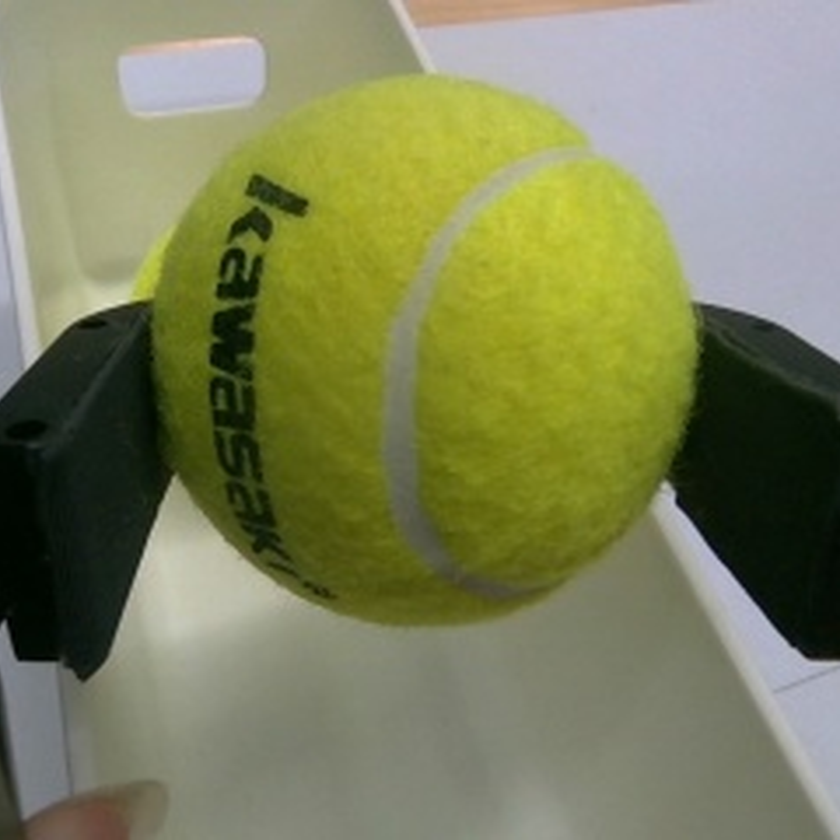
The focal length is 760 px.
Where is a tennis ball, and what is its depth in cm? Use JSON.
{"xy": [425, 323], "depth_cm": 6.3}
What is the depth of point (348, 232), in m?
0.07
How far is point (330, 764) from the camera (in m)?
0.18
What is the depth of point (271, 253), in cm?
6.7
